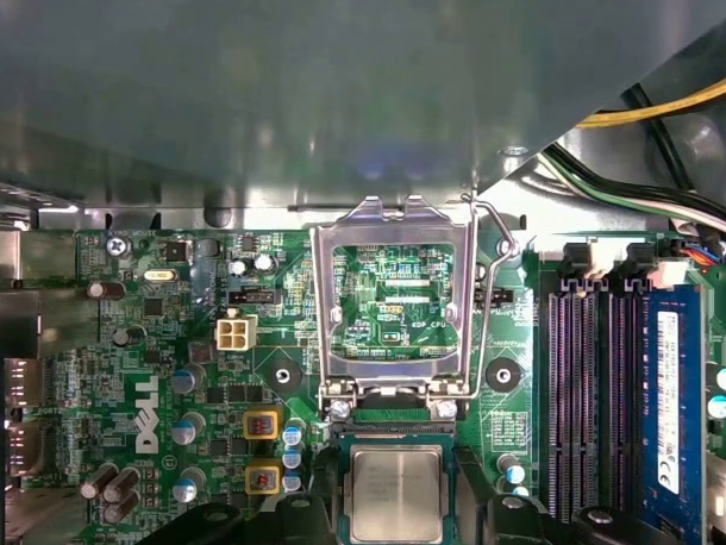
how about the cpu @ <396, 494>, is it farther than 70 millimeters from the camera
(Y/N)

Y

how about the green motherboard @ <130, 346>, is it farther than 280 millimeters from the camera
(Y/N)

N

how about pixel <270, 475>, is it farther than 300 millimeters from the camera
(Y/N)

N

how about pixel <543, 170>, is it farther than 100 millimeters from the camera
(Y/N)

Y

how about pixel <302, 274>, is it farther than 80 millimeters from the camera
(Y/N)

Y

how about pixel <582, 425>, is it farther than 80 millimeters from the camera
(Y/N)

Y

